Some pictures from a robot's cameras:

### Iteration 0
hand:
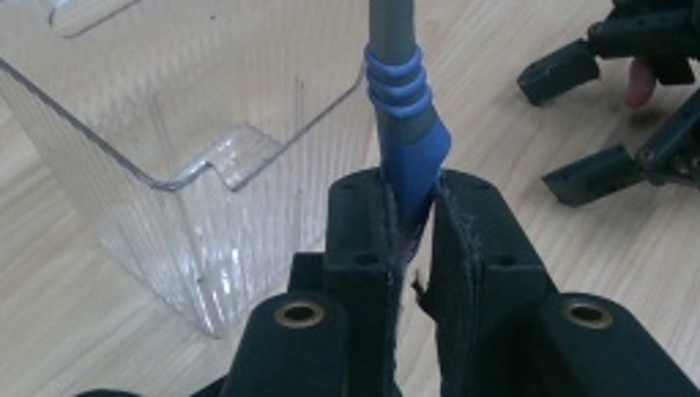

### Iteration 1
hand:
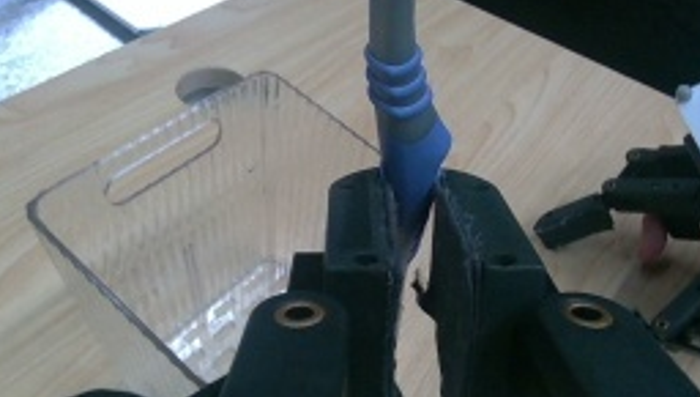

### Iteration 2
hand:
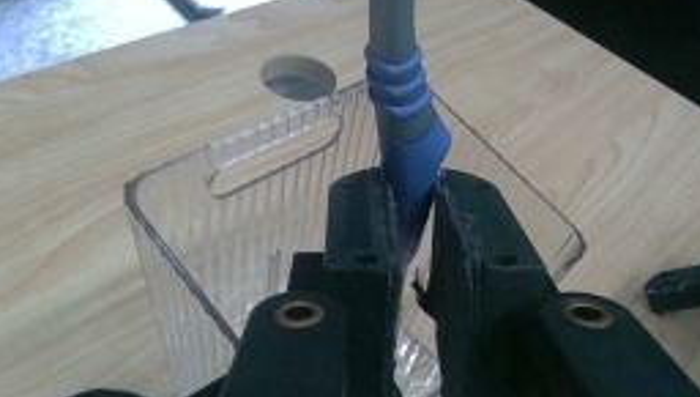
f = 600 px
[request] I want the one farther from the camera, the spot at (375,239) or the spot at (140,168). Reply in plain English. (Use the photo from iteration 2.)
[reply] The spot at (140,168) is the farther one.
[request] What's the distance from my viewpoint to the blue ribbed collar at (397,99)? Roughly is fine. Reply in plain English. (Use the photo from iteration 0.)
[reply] It's roughly 9 cm from the lens.
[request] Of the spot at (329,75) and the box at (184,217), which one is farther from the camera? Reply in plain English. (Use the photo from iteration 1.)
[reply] The spot at (329,75) is the farther one.
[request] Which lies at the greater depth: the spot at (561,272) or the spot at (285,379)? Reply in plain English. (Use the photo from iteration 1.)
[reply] The farther one is the spot at (561,272).
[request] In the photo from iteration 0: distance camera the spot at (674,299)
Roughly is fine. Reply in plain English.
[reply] The spot at (674,299) sits about 27 cm away.
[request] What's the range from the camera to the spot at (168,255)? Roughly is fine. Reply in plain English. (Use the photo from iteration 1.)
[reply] 26 cm, roughly.
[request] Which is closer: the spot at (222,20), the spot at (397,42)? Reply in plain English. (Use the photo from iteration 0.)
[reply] That would be the spot at (397,42).
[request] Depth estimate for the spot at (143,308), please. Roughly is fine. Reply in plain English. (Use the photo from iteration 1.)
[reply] Estimated at 26 cm.
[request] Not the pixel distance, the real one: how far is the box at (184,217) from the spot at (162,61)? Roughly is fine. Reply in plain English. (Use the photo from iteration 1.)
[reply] roughly 23 cm
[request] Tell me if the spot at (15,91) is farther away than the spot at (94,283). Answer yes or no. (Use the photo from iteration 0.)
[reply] no
